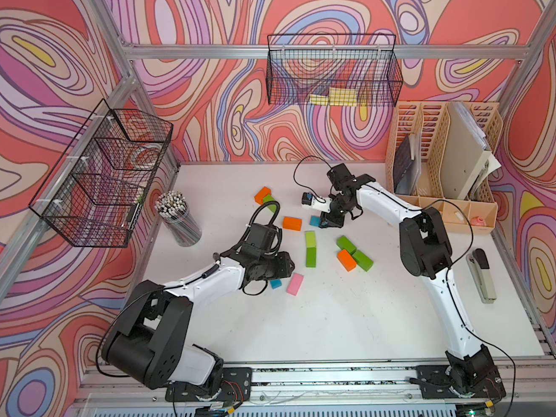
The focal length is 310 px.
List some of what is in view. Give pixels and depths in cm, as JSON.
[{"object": "green block", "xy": [310, 254], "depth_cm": 97.4}, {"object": "green block", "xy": [364, 262], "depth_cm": 93.9}, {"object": "green block", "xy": [343, 242], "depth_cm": 98.8}, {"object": "white folder in organizer", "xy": [467, 159], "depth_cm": 88.3}, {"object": "grey stapler", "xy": [478, 261], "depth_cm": 91.3}, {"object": "pink block", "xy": [295, 280], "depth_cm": 92.0}]
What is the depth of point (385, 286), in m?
0.919
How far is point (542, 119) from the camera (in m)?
0.879
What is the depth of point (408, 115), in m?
1.118
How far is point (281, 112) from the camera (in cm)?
109.8
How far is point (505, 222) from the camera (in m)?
1.056
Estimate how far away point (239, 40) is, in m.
0.911
